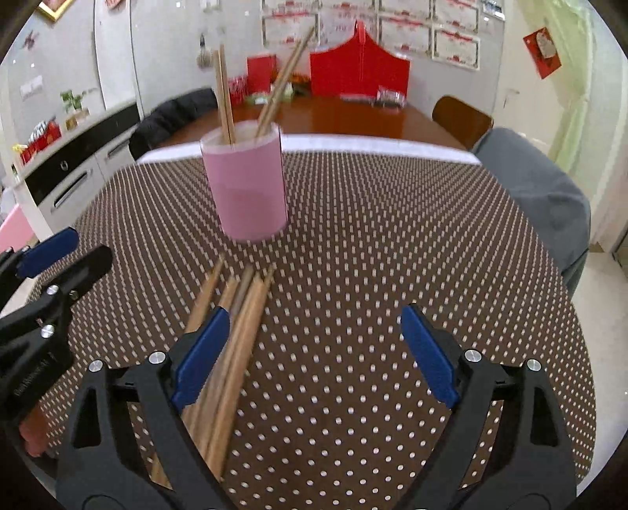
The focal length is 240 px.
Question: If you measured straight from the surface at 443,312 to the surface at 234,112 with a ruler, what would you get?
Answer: Around 32.6in, point to point.

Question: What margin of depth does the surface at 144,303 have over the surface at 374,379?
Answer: 1.7in behind.

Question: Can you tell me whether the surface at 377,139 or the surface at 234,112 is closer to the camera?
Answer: That would be the surface at 377,139.

